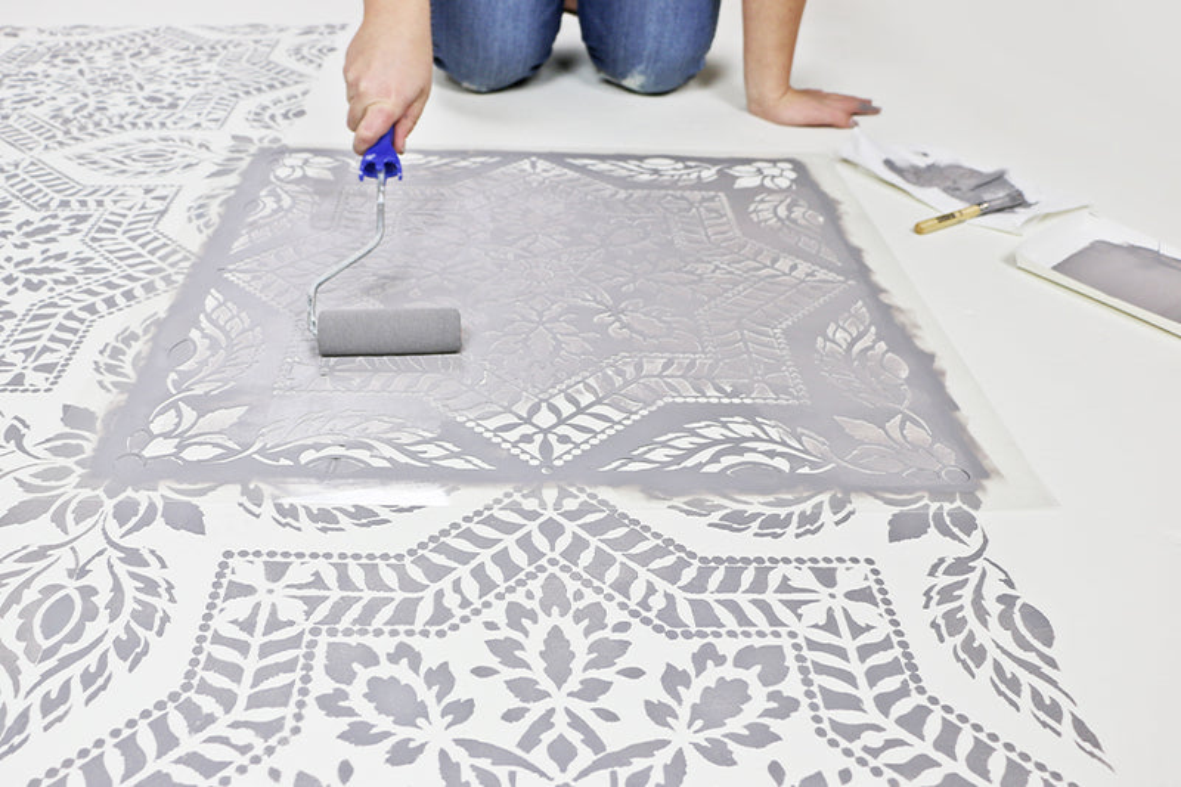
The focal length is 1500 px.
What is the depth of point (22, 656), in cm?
92.4
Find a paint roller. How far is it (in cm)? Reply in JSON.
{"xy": [378, 319], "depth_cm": 114.5}
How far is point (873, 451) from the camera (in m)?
1.097
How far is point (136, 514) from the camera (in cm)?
101.4
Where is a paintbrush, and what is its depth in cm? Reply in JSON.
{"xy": [970, 211], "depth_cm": 140.8}
